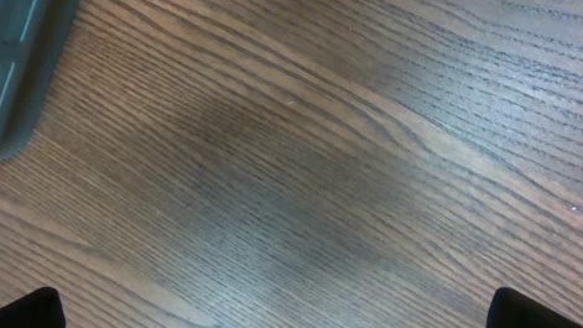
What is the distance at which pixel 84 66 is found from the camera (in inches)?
8.85

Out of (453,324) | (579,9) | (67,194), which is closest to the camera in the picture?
(579,9)

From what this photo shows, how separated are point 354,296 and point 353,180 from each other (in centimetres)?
6.6

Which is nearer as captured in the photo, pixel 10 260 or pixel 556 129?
pixel 556 129

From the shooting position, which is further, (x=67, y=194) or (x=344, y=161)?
(x=67, y=194)

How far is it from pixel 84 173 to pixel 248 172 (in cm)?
10.3

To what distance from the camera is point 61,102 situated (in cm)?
23.1

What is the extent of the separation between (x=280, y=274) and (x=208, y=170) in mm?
72

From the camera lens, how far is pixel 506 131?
0.197m

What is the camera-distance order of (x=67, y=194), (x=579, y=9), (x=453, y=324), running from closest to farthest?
(x=579, y=9)
(x=453, y=324)
(x=67, y=194)

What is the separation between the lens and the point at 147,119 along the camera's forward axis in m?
0.224

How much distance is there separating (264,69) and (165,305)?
0.509ft

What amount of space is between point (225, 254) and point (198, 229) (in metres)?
0.021

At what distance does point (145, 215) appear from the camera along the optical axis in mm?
236

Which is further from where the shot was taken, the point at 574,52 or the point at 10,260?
the point at 10,260

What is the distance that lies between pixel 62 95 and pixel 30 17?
63 mm

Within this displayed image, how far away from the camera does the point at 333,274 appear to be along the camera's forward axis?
22.3 cm

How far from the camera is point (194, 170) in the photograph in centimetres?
22.5

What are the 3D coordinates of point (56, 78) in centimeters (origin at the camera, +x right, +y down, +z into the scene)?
(-13.9, -5.0, 22.9)

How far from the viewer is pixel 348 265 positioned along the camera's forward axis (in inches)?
8.70

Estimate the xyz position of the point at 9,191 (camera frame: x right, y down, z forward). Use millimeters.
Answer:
(-183, 18, 249)

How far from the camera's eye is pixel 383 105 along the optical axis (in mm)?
204

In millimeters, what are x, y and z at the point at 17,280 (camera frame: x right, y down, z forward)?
(-186, 79, 260)
